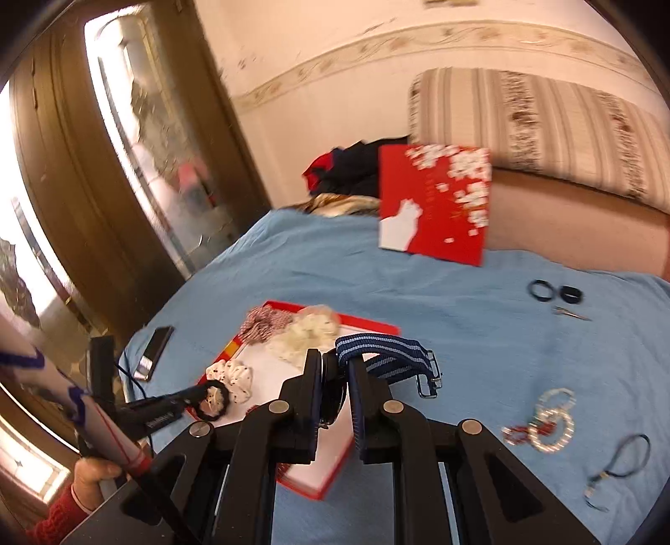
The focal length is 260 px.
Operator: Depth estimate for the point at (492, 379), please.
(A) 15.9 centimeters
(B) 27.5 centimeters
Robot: B
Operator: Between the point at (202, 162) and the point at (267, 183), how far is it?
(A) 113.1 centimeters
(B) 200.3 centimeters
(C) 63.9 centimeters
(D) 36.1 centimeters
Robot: D
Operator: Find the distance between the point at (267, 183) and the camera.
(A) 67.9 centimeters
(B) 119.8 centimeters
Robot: B
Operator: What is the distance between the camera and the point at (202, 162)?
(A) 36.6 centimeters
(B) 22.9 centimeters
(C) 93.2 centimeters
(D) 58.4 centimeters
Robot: C
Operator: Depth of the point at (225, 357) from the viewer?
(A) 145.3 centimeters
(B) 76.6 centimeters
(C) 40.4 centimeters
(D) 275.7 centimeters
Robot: C
